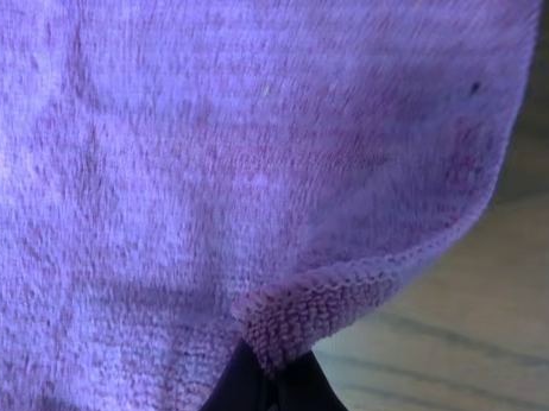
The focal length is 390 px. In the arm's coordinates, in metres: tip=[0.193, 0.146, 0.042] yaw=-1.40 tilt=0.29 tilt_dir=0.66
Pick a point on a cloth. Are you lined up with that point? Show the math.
Cloth: pixel (189, 170)
Spot straight below the gripper: (286, 279)
Gap right in the picture ≈ -0.036 m
Gap up in the picture ≈ 0.042 m
Picture right, in the arm's axes = (cos(yaw), sin(yaw)) = (cos(-1.40), sin(-1.40)) = (0.170, -0.985)
Picture up, in the arm's axes = (-sin(yaw), cos(yaw)) = (0.985, 0.170)
Move = gap right × picture right + gap up × picture up = -0.036 × (0.170, -0.985) + 0.042 × (0.985, 0.170) = (0.035, 0.043) m
New position = tip + move = (0.193, 0.146) + (0.035, 0.043) = (0.228, 0.189) m
Length of the move = √(0.035² + 0.043²) = 0.055 m
Lined up (within 0.02 m)? 0.055 ≥ 0.02, so no
